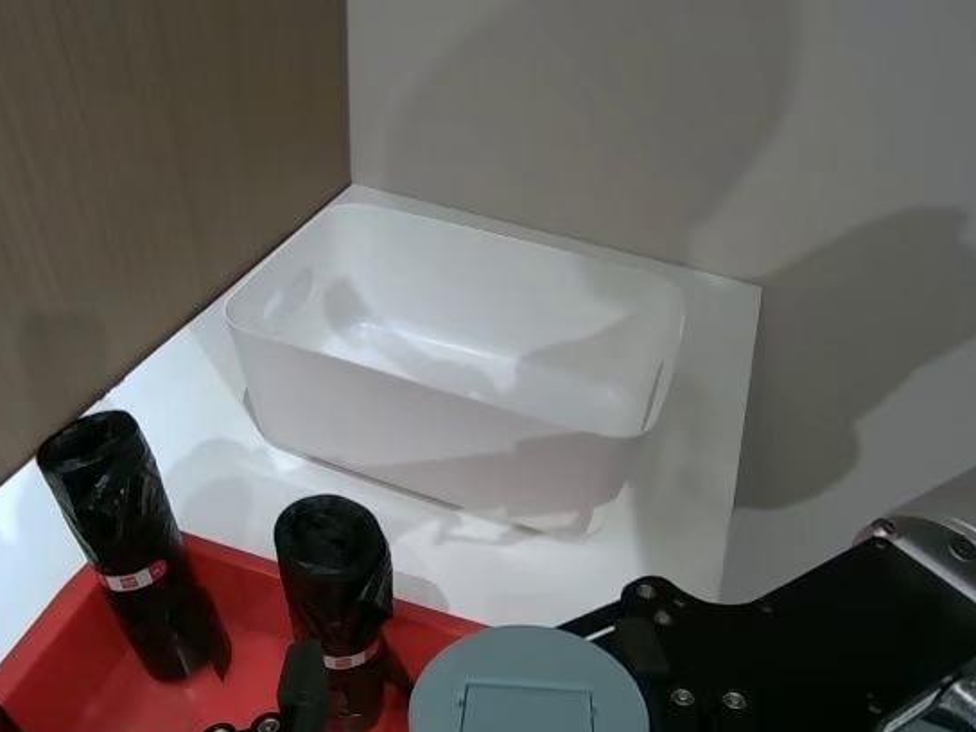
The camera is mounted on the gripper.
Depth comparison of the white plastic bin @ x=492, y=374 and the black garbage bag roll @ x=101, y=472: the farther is the white plastic bin.
